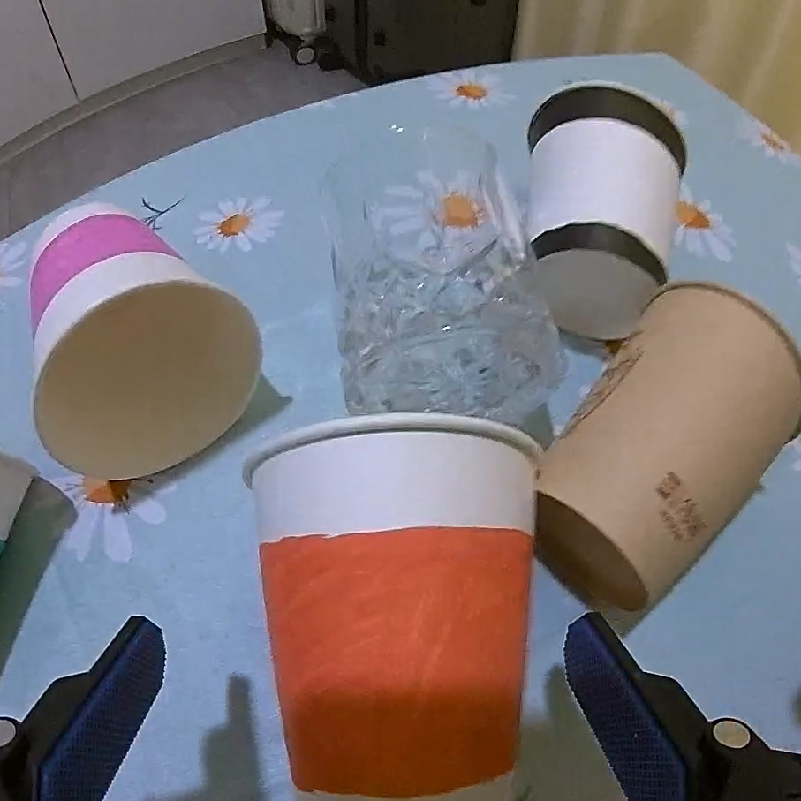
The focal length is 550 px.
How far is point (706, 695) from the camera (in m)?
0.149
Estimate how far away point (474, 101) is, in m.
0.272
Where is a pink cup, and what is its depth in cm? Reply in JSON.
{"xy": [144, 352], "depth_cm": 14.0}
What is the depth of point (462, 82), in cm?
28.1
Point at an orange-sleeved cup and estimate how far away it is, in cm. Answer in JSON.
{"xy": [394, 524], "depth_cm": 10.7}
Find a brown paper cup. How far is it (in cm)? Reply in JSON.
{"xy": [703, 396], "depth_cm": 12.4}
